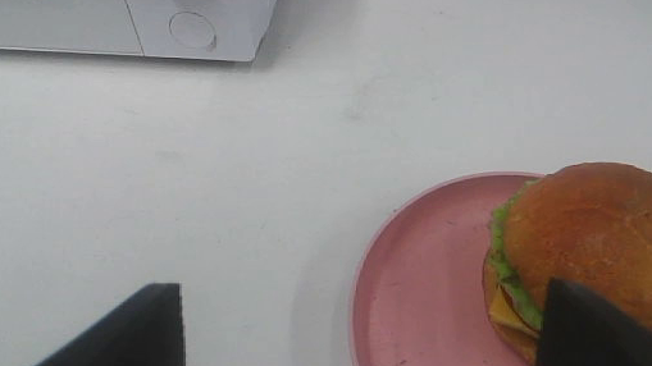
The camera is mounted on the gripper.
Swinging the camera to the left, is the burger lost from view earlier or later than the middle of the current shot? earlier
Would turning the camera right swing it toward or away from the burger? toward
